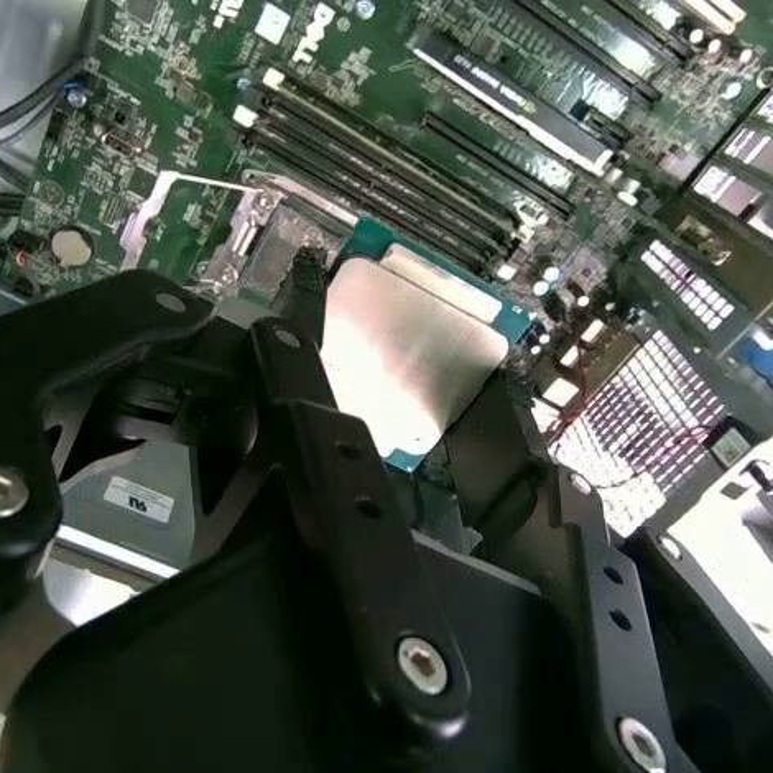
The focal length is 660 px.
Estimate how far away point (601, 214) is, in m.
0.335
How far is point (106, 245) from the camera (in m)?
0.346
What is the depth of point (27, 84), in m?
0.316
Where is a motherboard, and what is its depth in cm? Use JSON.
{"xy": [227, 138], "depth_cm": 31.6}
